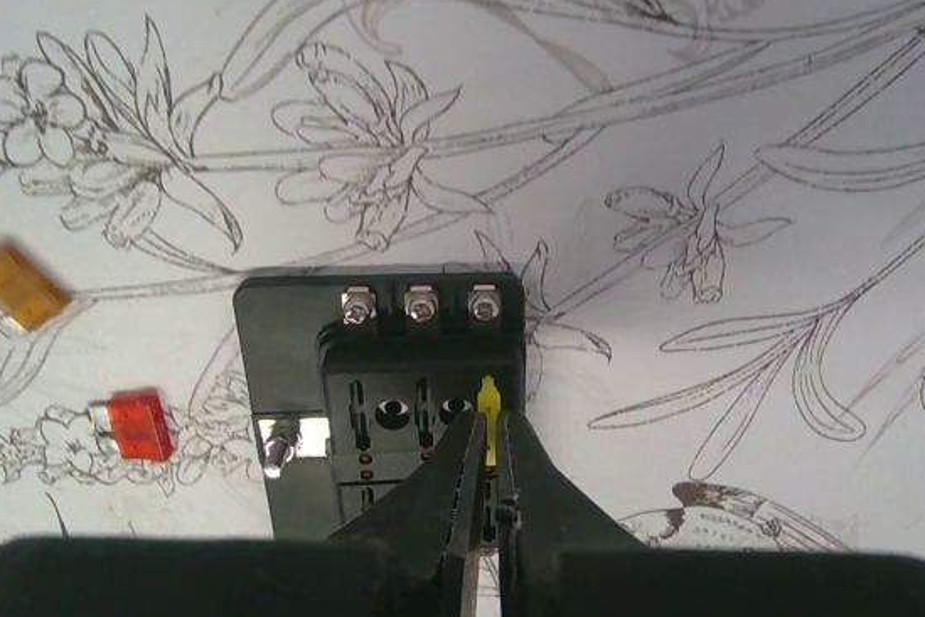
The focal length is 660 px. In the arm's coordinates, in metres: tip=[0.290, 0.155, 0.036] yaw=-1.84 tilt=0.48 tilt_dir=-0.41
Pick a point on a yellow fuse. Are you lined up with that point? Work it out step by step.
Yellow fuse: pixel (7, 277)
Where the gripper would land: (470, 403)
Offset right in the picture ≈ -0.109 m
Offset up in the picture ≈ 0.030 m
Picture right, in the arm's axes = (cos(yaw), sin(yaw)) = (cos(-1.84), sin(-1.84)) = (-0.266, -0.964)
Picture up, in the arm's axes = (-sin(yaw), cos(yaw)) = (0.964, -0.266)
Move = offset right × picture right + offset up × picture up = -0.109 × (-0.266, -0.964) + 0.030 × (0.964, -0.266) = (0.058, 0.097) m
Goal = tip + move = (0.290, 0.155) + (0.058, 0.097) = (0.348, 0.252) m
Distance to move = √(0.058² + 0.097²) = 0.113 m
Lined up (within 0.02 m)? 0.113 ≥ 0.02, so no
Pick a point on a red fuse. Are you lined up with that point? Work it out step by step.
Red fuse: pixel (130, 420)
Where the gripper would land: (470, 403)
Offset right in the picture ≈ -0.090 m
Offset up in the picture ≈ -0.010 m
Picture right, in the arm's axes = (cos(yaw), sin(yaw)) = (cos(-1.84), sin(-1.84)) = (-0.266, -0.964)
Picture up, in the arm's axes = (-sin(yaw), cos(yaw)) = (0.964, -0.266)
Move = offset right × picture right + offset up × picture up = -0.090 × (-0.266, -0.964) + (-0.010) × (0.964, -0.266) = (0.014, 0.089) m
Goal = tip + move = (0.290, 0.155) + (0.014, 0.089) = (0.304, 0.244) m
Distance to move = √(0.014² + 0.089²) = 0.090 m
Lined up (within 0.02 m)? 0.090 ≥ 0.02, so no
